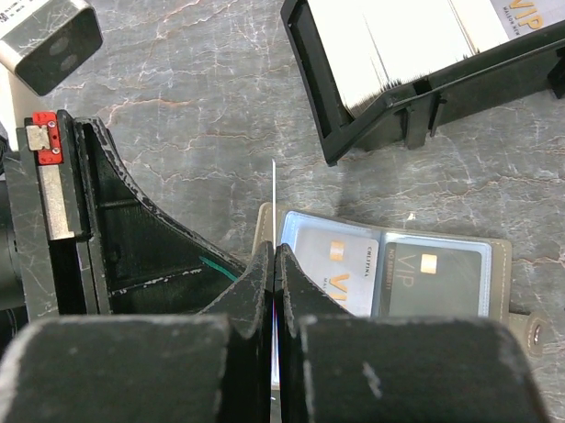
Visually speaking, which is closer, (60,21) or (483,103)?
(60,21)

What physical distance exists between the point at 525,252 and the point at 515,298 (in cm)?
2.7

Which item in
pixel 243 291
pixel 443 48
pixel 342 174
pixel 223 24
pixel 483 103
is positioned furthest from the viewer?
pixel 223 24

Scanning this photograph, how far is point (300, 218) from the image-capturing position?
0.802 ft

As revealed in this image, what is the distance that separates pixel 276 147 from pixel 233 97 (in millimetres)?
59

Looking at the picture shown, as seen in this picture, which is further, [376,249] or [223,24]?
[223,24]

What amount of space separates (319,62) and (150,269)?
0.157 meters

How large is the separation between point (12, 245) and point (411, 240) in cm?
20.8

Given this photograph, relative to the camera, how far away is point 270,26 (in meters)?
0.288

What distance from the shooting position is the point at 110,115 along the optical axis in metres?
0.322

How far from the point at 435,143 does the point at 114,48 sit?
299 mm

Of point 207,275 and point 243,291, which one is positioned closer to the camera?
point 243,291

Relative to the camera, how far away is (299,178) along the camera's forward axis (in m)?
0.259

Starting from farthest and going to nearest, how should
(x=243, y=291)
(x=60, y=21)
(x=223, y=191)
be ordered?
1. (x=223, y=191)
2. (x=60, y=21)
3. (x=243, y=291)

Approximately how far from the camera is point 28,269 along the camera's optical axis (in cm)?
13.3

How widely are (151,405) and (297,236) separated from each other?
21.3cm

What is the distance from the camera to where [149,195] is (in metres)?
0.295

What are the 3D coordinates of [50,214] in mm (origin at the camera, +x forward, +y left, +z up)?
(138, 90, -1)

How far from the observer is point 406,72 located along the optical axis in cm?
19.1

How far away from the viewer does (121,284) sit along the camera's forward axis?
0.163 m

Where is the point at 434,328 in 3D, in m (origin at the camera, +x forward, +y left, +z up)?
(0.034, -0.014, -0.011)

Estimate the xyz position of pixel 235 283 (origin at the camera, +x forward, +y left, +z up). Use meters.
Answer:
(0.103, 0.013, -0.021)

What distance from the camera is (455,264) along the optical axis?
219 mm
